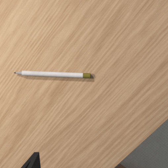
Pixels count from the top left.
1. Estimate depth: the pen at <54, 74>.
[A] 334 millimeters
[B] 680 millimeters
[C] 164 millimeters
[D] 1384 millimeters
A
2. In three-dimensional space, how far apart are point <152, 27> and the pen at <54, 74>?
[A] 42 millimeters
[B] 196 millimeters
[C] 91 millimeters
B
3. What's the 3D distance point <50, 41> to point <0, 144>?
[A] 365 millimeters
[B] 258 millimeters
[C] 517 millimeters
B
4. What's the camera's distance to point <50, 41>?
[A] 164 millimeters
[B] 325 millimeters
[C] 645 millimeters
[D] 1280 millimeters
B
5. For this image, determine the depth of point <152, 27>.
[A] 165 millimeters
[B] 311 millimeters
B
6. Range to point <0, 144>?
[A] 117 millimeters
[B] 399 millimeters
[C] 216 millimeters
B
